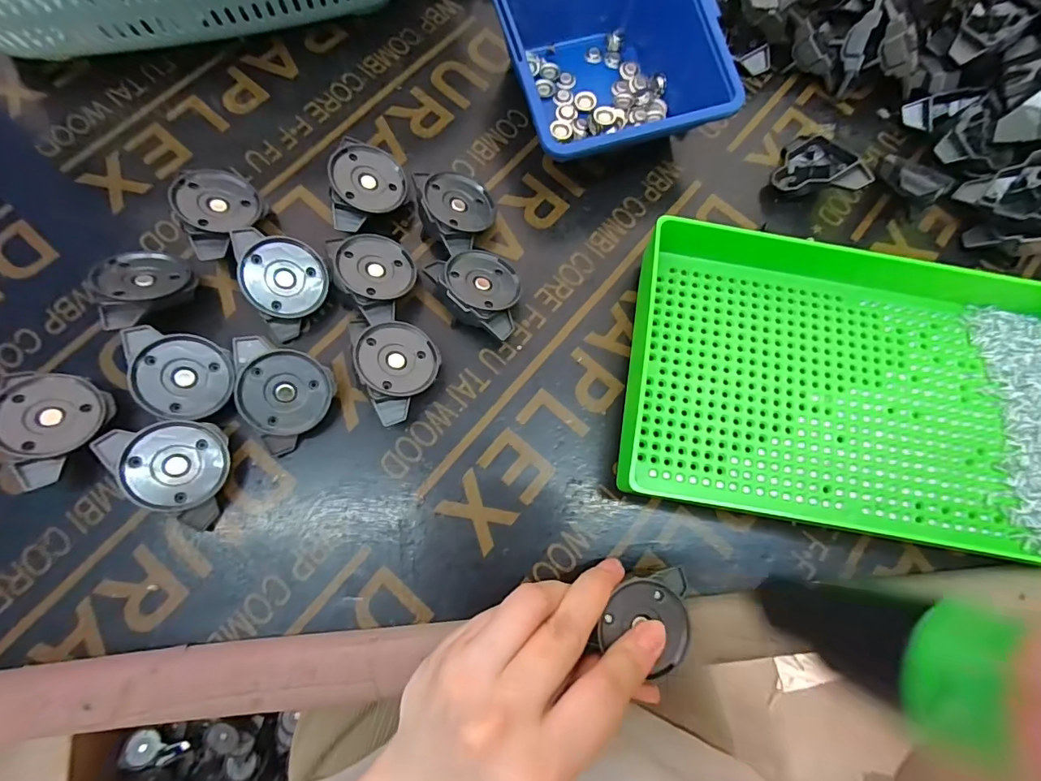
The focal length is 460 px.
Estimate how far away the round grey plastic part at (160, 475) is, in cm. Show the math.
Endpoints: (90, 448), (229, 448)
Actual size ~ 6.8 cm
Size in the image = 229 - 90 = 139 px
Distance from the camera = focal length * actual size / size in the image = 460 * 6.8 / 139 = 22.5 cm
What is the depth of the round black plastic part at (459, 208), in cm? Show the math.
Endpoints: (453, 172), (453, 255)
Actual size ~ 4.9 cm
Size in the image = 255 - 172 = 83 px
Distance from the camera = focal length * actual size / size in the image = 460 * 4.9 / 83 = 27.2 cm
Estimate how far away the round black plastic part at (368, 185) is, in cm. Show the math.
Endpoints: (349, 138), (349, 234)
Actual size ~ 5.6 cm
Size in the image = 234 - 138 = 96 px
Distance from the camera = focal length * actual size / size in the image = 460 * 5.6 / 96 = 26.8 cm
